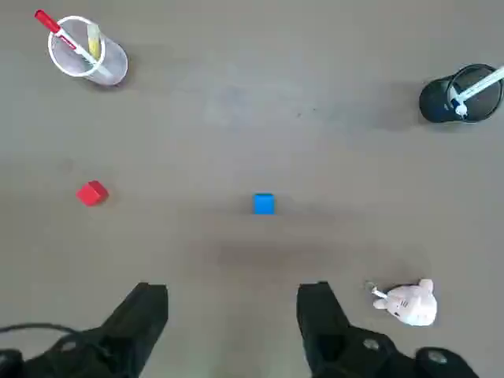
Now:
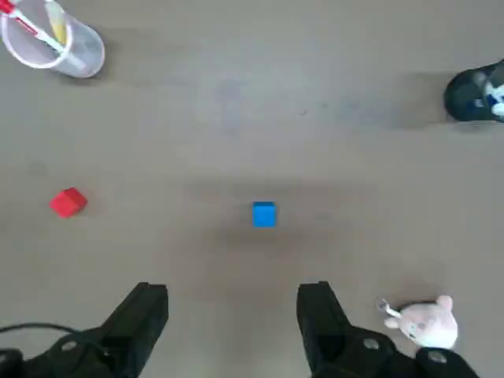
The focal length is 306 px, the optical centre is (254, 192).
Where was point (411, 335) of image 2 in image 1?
[396, 314]
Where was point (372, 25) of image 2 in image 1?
[354, 42]
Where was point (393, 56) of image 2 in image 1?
[373, 67]
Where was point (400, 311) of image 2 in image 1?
[387, 293]
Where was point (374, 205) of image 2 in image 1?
[360, 197]
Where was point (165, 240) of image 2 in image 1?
[176, 228]
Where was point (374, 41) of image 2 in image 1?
[357, 55]
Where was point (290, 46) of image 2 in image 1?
[286, 59]
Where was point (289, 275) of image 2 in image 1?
[286, 259]
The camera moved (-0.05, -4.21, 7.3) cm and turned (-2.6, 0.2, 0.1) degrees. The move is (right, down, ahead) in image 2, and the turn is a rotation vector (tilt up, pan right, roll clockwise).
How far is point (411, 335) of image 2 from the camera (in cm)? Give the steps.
In image 1: (396, 314)
Lens distortion: small
Corrected for the turn = (396, 314) rotated by (2.6, -0.2, -0.1) degrees = (393, 298)
Parallax in y = 298 - 335 = -37 px
Pixels from centre = 298 - 192 = 106 px
Depth = (focal length * move down - pixels from centre * move ahead) / parallax = (306 * (-4.21) - 106 * 7.3) / (-37) = (-1288.26 - 773.8) / (-37) = -2062.06 / (-37) = 55.7 cm
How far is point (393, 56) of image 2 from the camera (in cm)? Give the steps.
In image 1: (373, 67)
Lens distortion: small
Corrected for the turn = (373, 67) rotated by (2.6, -0.2, -0.1) degrees = (374, 50)
Parallax in x = 374 - 393 = -19 px
Pixels from centre = 374 - 254 = 120 px
Depth = (focal length * move right - pixels from centre * move ahead) / parallax = (306 * (-0.05) - 120 * 7.3) / (-19) = (-15.3 - 876) / (-19) = -891.3 / (-19) = 46.9 cm
